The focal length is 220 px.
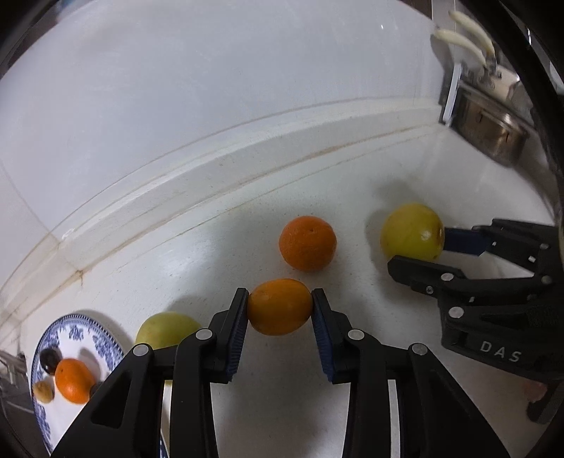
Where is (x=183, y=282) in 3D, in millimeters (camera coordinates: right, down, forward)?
(-78, 35, 163)

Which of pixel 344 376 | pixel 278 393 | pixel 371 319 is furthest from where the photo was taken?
pixel 371 319

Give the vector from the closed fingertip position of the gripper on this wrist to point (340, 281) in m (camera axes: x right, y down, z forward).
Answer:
(0.045, -0.003, 0.024)

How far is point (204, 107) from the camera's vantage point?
0.163 m

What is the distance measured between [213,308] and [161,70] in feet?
0.646

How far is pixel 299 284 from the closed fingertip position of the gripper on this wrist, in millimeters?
26

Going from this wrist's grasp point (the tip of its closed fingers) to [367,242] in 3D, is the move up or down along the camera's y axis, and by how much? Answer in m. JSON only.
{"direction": "up", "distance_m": 0.032}

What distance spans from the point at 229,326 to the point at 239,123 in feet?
0.621

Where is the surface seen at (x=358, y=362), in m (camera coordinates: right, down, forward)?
(0.027, 0.042, 0.061)

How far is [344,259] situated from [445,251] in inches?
4.06

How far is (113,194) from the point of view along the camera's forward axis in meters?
0.164

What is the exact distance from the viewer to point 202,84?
0.476 feet

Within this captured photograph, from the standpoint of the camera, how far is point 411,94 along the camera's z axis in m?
0.272

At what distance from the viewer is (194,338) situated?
0.235 ft

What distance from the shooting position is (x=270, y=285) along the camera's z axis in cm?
10.7

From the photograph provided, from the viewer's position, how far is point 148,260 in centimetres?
17.9

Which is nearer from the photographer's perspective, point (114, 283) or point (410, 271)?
point (410, 271)

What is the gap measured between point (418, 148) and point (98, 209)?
434 mm

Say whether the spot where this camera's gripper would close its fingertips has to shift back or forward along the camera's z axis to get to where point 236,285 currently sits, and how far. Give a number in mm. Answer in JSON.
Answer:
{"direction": "forward", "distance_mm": 29}

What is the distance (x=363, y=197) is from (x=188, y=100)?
193 mm

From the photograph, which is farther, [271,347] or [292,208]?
[292,208]

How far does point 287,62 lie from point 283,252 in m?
0.187

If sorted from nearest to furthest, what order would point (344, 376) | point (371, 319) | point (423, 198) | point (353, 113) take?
point (344, 376), point (371, 319), point (423, 198), point (353, 113)

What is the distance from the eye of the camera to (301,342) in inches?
5.11

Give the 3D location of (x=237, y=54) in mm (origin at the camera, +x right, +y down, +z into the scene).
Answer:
(-37, -164, 138)

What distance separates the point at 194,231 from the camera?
19.6 centimetres

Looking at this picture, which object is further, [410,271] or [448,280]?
[410,271]
